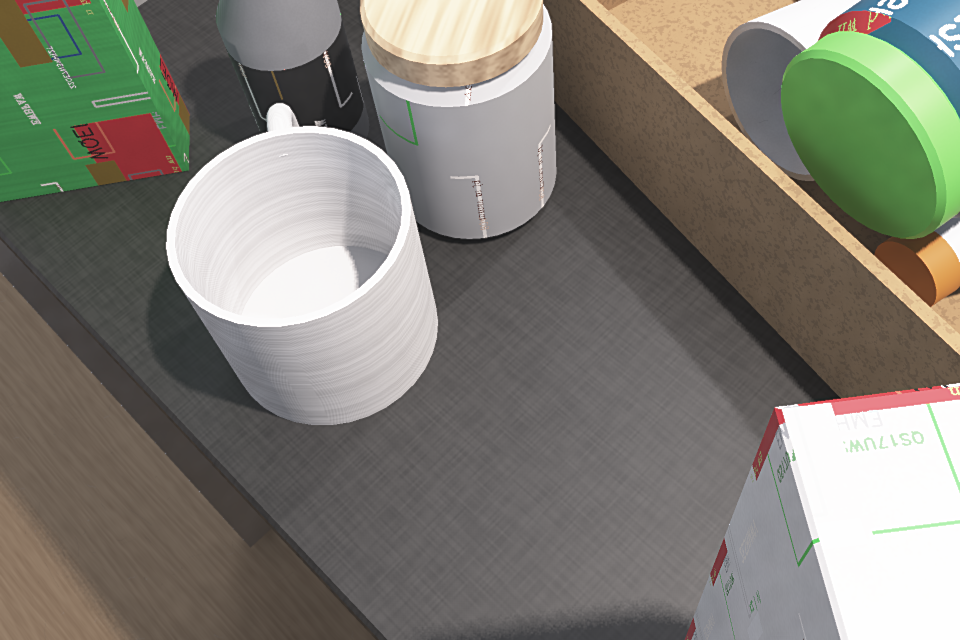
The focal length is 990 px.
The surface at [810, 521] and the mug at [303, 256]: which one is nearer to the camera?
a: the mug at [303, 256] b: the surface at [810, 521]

b

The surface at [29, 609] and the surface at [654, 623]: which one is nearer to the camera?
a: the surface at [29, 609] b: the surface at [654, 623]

b

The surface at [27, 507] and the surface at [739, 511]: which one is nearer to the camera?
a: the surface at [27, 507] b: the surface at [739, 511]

b

